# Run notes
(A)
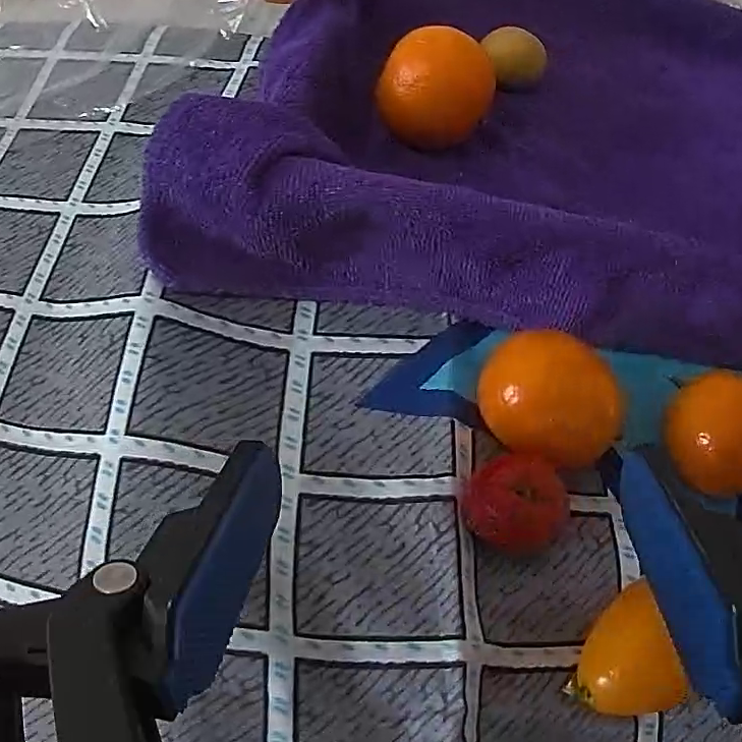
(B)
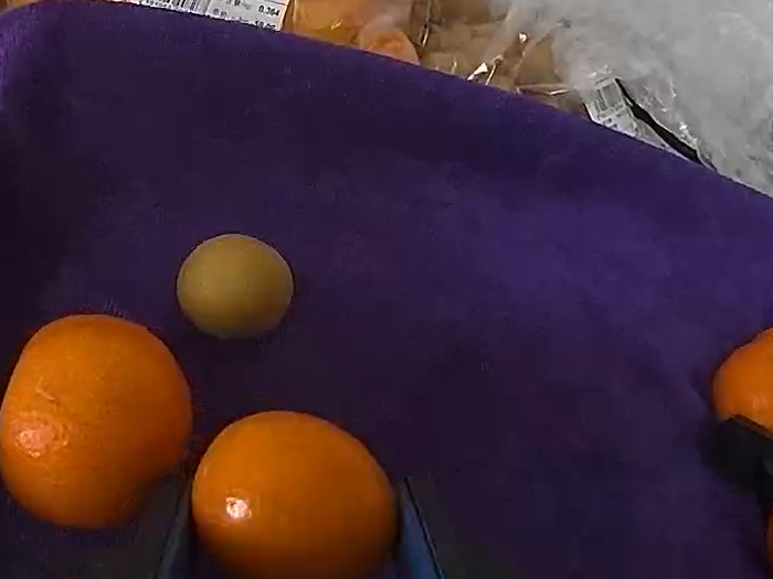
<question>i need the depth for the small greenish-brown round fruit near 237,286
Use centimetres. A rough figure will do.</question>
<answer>16 centimetres from the camera.</answer>
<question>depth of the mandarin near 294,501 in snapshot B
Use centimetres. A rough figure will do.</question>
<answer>10 centimetres or so.</answer>
